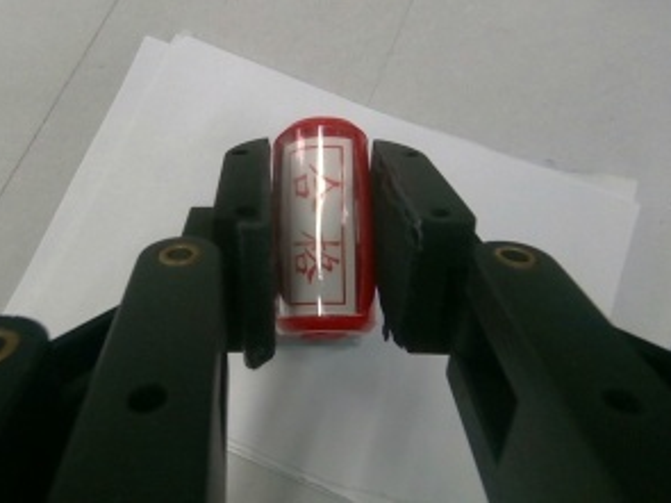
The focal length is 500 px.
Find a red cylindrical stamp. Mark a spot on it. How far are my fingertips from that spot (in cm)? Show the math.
Where the fingertips would meet: pixel (308, 208), depth ≈ 10.8 cm
Red cylindrical stamp: pixel (321, 178), depth ≈ 10.6 cm
Forward = object depth - fingertip depth = 10.6 - 10.8 = -0.2 cm
Right of the fingertips ≈ 0.3 cm
Down from the fingertips ≈ -0.6 cm
Distance = √(forward² + right² + down²) = √((-0.2)² + 0.3² + (-0.6)²) = 0.7 cm
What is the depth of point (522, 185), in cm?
15.0
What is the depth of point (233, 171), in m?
0.100
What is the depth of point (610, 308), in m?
0.141
